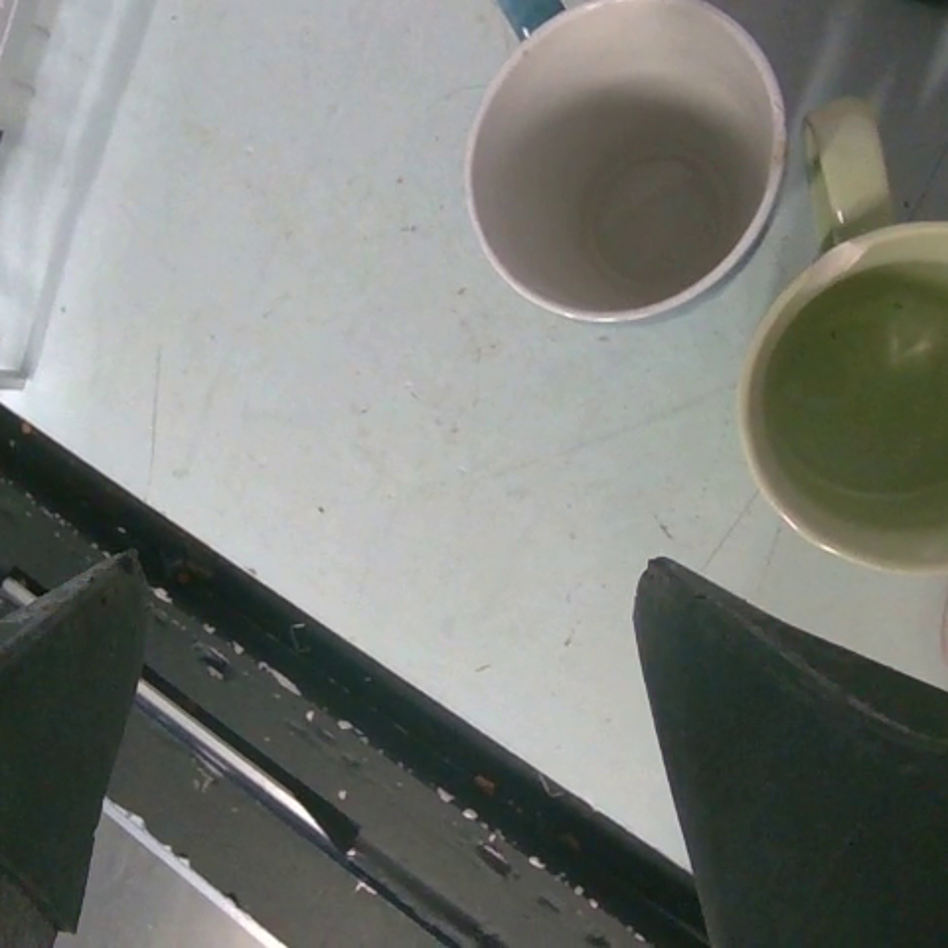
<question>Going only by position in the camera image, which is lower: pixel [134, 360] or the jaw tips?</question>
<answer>The jaw tips.</answer>
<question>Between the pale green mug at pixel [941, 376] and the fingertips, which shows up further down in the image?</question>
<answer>The fingertips.</answer>
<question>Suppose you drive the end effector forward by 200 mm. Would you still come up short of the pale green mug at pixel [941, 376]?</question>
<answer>No.</answer>
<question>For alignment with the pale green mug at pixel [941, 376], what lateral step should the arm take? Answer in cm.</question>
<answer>18.0 cm right.</answer>
